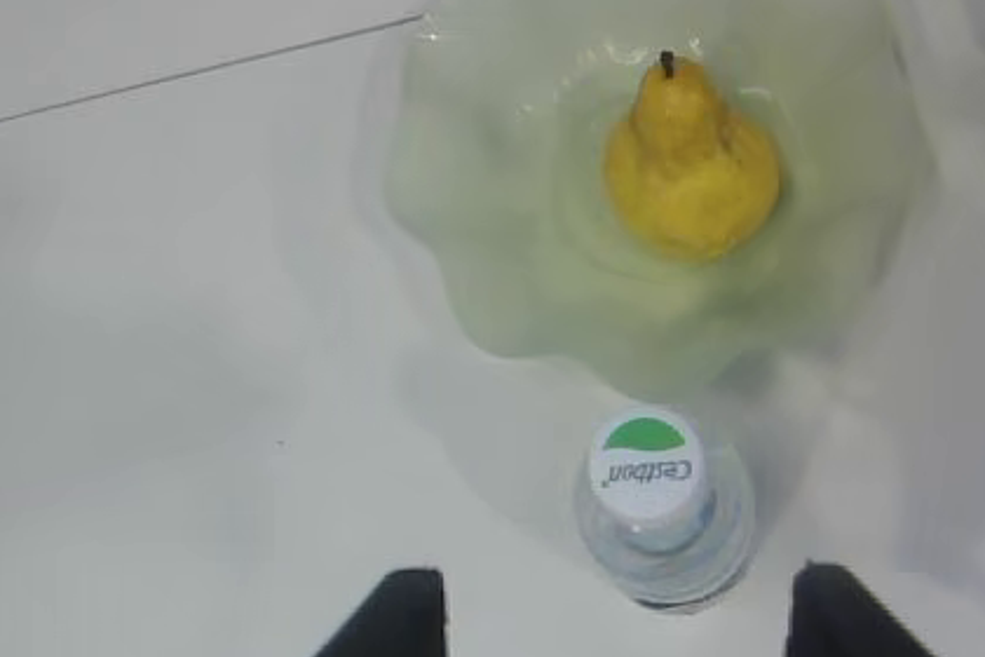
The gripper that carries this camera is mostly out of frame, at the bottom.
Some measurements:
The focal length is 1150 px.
What's the lateral misalignment of the bottle relative to the jaws?
Right by 0.016 meters.
how far do the fingers have to go forward to get to the bottle
0.165 meters.
